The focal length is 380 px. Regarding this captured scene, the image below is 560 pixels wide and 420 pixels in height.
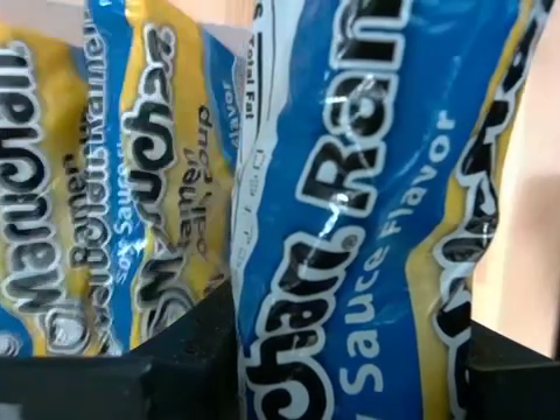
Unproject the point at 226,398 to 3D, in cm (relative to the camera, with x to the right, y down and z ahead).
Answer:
(-0.9, 3.3, 6.5)

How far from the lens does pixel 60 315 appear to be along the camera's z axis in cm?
12.4

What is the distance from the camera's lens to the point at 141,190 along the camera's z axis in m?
0.111

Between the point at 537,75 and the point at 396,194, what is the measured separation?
0.811ft

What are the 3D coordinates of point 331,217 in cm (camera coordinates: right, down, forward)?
(0.8, 0.1, 5.7)

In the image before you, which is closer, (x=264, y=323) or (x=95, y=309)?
(x=264, y=323)

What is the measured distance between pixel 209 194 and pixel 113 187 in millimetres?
31

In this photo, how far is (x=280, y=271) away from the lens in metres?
0.060

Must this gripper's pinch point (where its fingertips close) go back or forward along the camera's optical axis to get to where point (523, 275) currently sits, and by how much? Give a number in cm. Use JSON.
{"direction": "forward", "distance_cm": 14.0}

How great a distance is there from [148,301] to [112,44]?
7.4cm

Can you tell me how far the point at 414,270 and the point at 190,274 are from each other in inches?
3.17

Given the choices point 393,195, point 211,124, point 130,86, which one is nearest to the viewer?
point 393,195

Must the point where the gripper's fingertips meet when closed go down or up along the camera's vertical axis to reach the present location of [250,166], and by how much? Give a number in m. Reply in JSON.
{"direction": "up", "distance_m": 0.027}

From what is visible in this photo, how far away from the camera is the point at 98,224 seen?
4.54 inches

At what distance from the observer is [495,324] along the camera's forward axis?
249 mm

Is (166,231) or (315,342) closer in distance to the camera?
(315,342)

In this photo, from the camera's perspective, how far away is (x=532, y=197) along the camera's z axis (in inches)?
9.68

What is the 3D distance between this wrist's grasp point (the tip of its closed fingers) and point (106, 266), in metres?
0.063

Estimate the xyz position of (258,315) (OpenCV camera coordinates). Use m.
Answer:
(-0.004, 0.017, 0.062)

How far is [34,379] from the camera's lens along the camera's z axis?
0.035 metres

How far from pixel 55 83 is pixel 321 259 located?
0.102 m

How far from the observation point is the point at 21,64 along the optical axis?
0.352 ft

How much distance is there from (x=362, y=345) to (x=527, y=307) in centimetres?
24.9

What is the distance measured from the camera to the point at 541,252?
25.1cm

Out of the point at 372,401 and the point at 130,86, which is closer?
the point at 372,401

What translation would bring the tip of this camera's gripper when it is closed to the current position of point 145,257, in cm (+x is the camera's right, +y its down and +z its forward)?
(-4.8, -0.6, 0.1)

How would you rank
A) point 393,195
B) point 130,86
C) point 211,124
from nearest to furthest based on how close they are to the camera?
point 393,195 < point 130,86 < point 211,124
